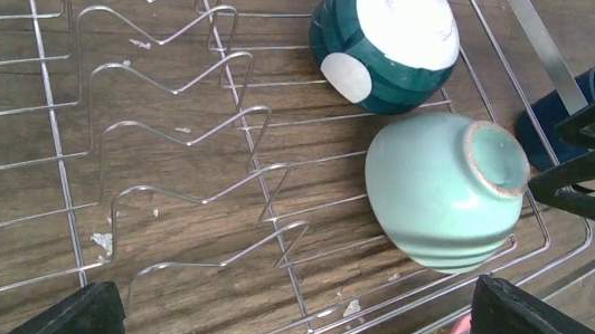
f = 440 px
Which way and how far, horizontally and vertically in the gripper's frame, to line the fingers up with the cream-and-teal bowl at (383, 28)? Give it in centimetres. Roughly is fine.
right by 6 centimetres, up by 2 centimetres

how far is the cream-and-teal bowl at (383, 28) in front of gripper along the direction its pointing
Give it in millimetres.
227 millimetres

